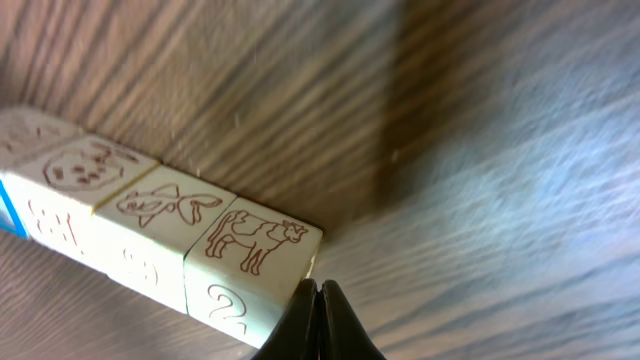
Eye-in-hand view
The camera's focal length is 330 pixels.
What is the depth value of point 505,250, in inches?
about 3 inches
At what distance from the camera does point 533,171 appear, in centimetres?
about 8 centimetres
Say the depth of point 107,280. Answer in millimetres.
about 171 millimetres
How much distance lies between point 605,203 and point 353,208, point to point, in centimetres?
about 6 centimetres
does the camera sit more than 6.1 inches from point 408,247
nope
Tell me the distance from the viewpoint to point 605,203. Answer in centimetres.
about 7 centimetres
